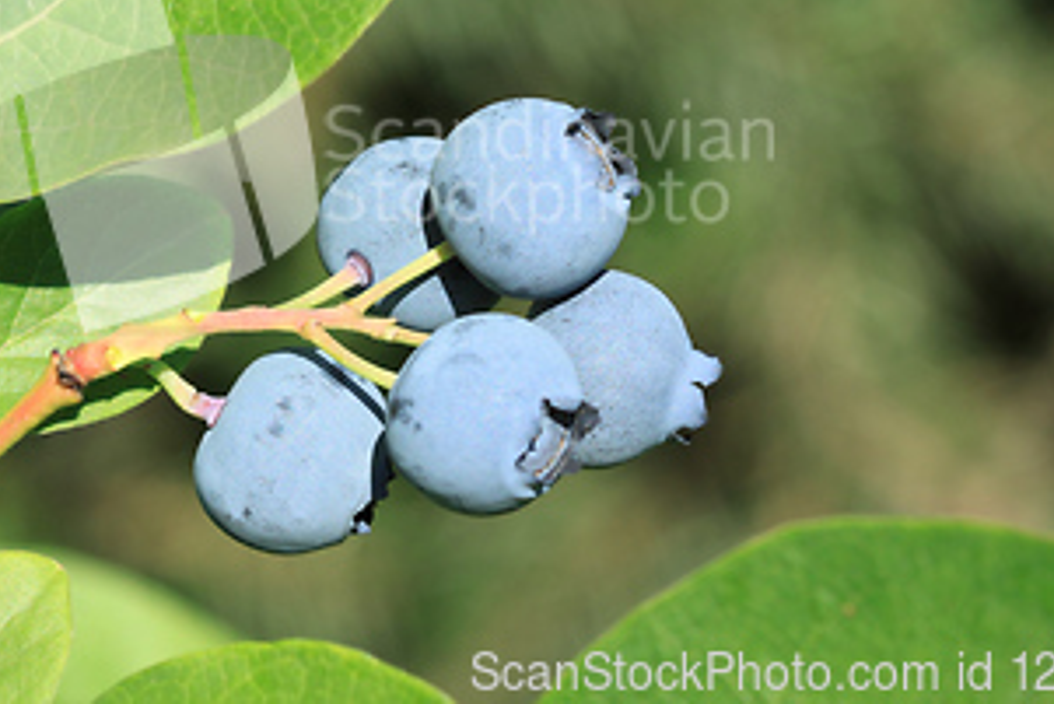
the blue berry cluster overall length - 38 mm
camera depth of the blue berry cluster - 159 mm
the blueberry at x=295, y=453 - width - 14 mm
